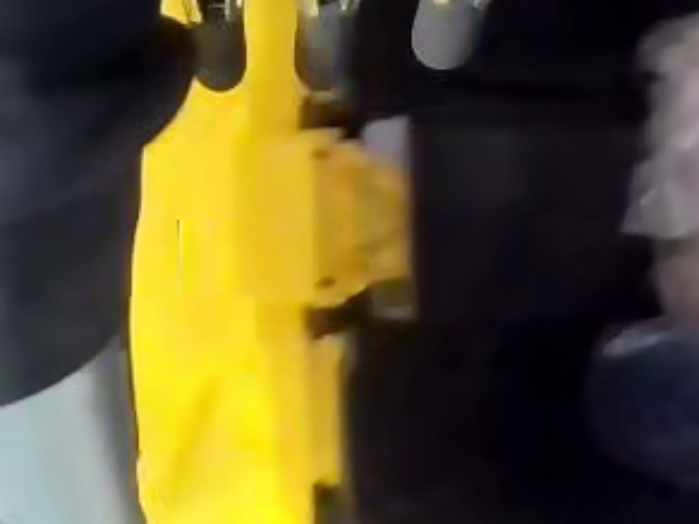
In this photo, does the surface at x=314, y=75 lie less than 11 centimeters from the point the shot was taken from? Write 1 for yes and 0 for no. 0
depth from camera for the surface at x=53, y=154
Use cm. Approximately 5 centimeters.
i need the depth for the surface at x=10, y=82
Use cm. Approximately 5 centimeters.
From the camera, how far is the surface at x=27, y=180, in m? Approximately 0.05 meters.
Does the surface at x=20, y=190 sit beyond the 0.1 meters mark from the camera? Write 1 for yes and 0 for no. 0
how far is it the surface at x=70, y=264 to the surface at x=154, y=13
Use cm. Approximately 2 centimeters.
